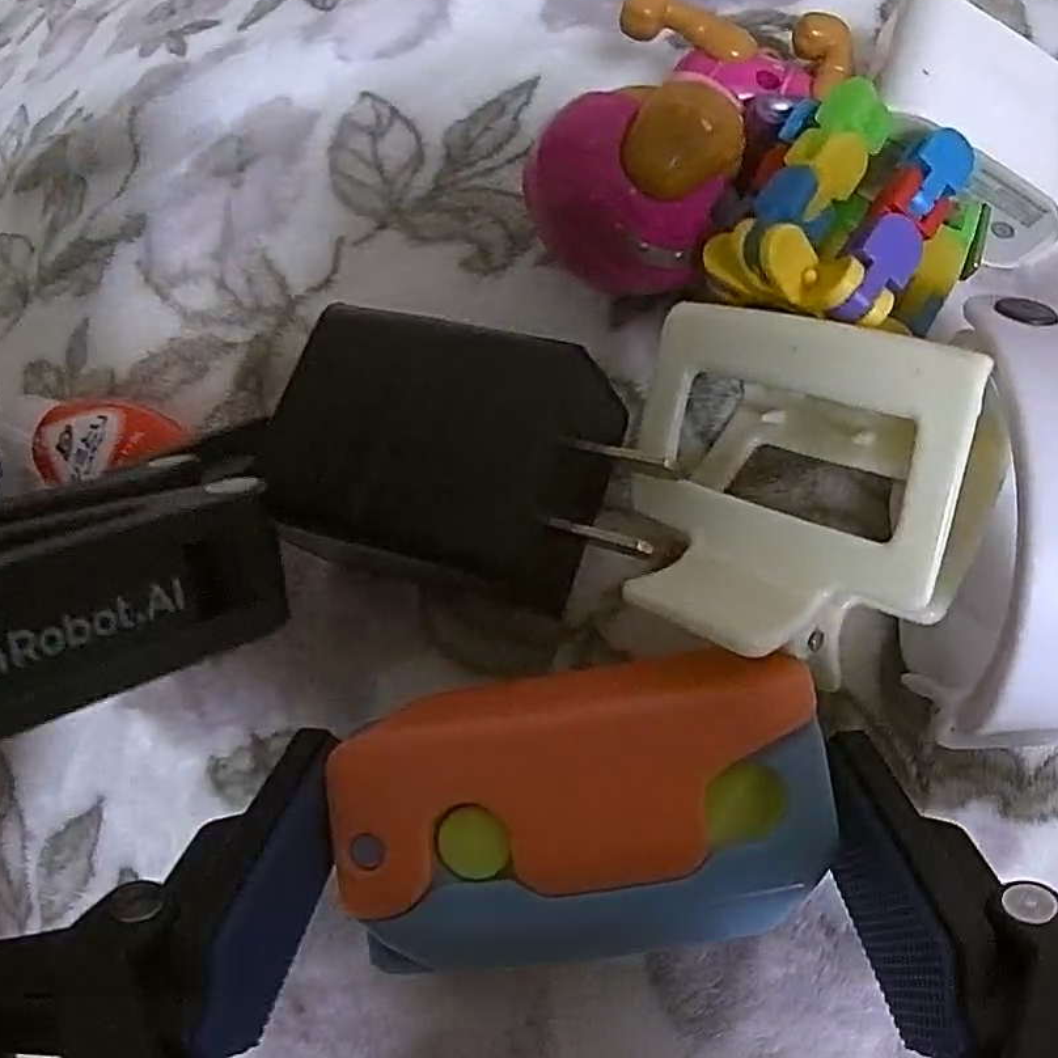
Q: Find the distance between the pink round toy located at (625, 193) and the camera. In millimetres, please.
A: roughly 121 mm
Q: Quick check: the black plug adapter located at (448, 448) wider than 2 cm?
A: yes
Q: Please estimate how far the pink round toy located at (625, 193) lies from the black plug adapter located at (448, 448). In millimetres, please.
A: roughly 50 mm
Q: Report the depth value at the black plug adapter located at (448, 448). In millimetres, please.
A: roughly 115 mm
